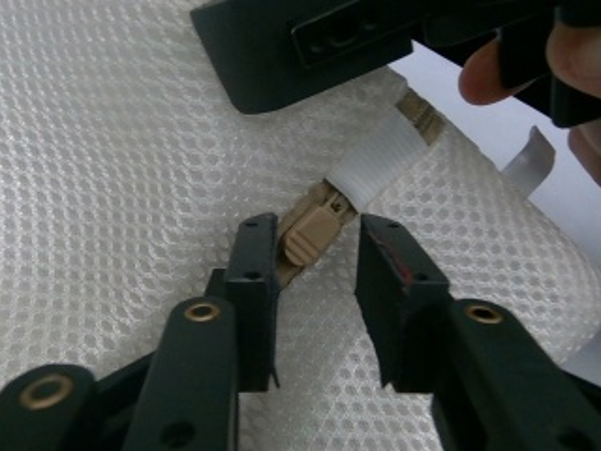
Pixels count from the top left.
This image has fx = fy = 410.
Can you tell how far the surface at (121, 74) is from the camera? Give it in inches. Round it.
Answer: About 5 in
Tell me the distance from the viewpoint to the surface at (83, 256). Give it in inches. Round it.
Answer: About 5 in
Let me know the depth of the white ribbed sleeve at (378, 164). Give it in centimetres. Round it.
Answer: About 12 cm
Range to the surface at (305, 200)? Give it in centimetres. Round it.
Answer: About 12 cm
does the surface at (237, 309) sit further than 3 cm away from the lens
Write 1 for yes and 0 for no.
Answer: 1
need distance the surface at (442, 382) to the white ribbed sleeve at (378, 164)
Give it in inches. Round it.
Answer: About 3 in
